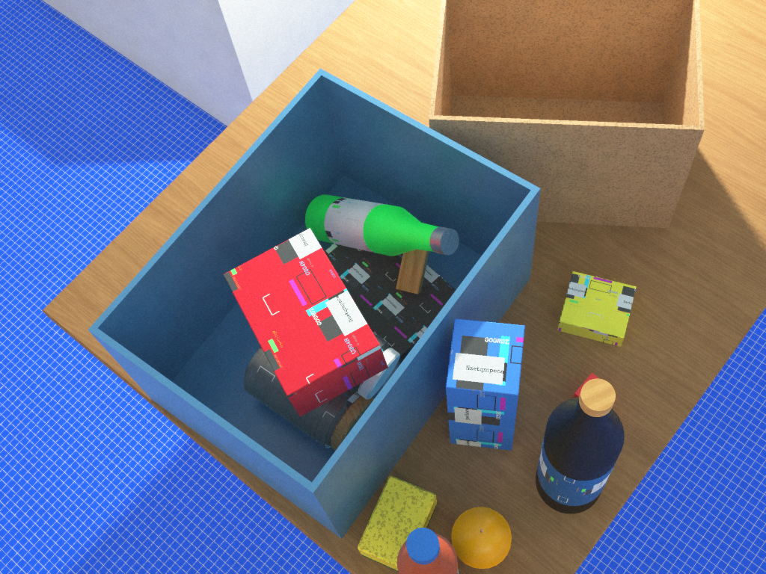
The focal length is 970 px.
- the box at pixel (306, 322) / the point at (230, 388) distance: 24 centimetres
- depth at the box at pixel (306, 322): 101 centimetres
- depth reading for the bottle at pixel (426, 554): 87 centimetres
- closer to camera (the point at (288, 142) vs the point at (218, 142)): the point at (288, 142)
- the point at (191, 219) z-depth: 106 centimetres
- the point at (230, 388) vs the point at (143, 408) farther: the point at (143, 408)
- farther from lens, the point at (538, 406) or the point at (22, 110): the point at (22, 110)
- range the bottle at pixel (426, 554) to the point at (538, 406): 34 centimetres
